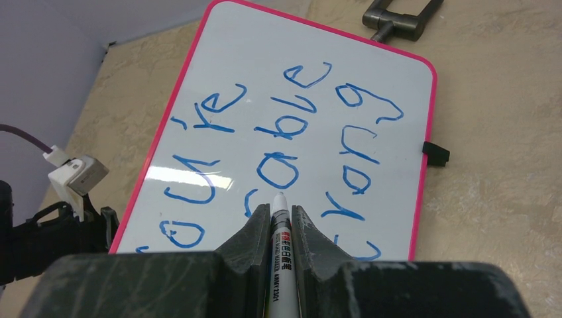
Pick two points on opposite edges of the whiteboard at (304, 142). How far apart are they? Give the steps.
Actual size ≈ 28.3 cm
Edge pixels: (159, 124), (427, 159)
Size in the image = sqrt((427 - 159)^2 + (159 - 124)^2) = 270 px
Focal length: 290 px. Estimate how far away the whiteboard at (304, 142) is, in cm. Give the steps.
Distance from the camera = focal length * actual size / size in the image = 290 * 28.3 / 270 = 30.4 cm
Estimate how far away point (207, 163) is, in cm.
28.2
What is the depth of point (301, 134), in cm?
30.1
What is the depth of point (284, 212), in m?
0.135
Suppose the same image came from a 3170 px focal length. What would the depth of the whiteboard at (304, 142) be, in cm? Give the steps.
Distance from the camera = focal length * actual size / size in the image = 3170 * 28.3 / 270 = 332.3 cm
